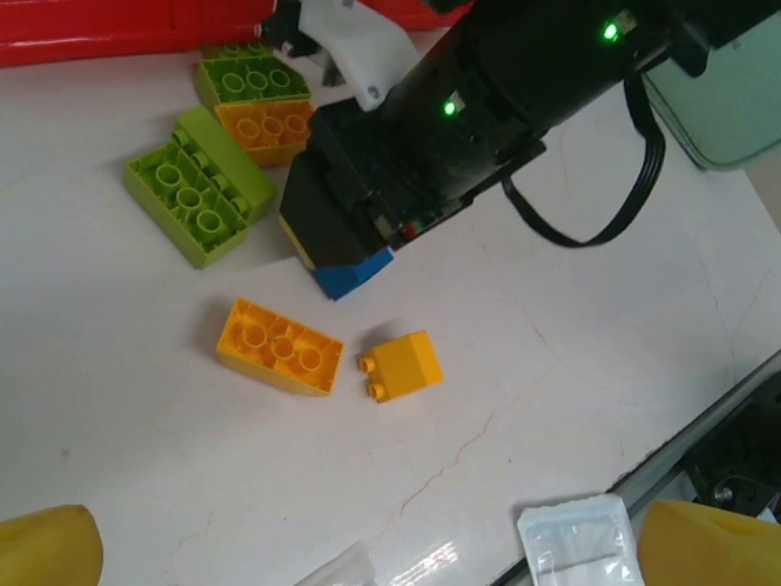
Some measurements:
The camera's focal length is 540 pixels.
- finger alignment to the green lego @ (197, 185): 9 cm left, 2 cm up.
- the yellow brick @ (402, 366) L-R distance from jaws: 2 cm right.
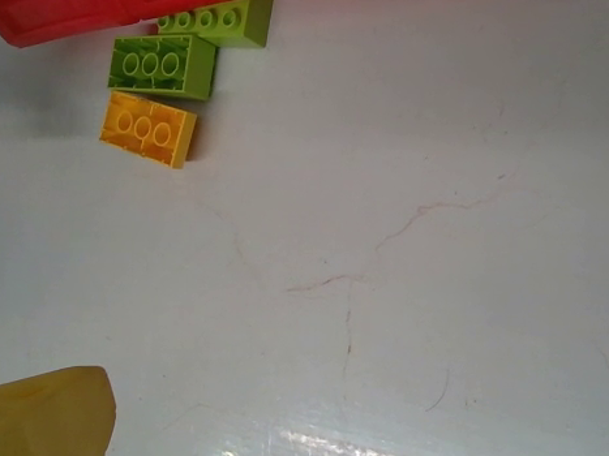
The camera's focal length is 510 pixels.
- finger alignment to the studs-up lime brick @ (237, 22): 7 cm left, 4 cm up.
- the mixed-in yellow-orange lego @ (150, 129) L-R distance from jaws: 12 cm left.
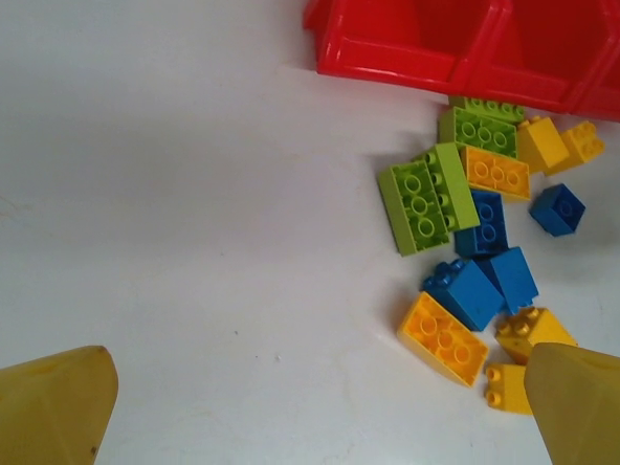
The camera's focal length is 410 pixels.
- the lime green brick @ (406, 186) L-R distance from jaws: 6 cm right.
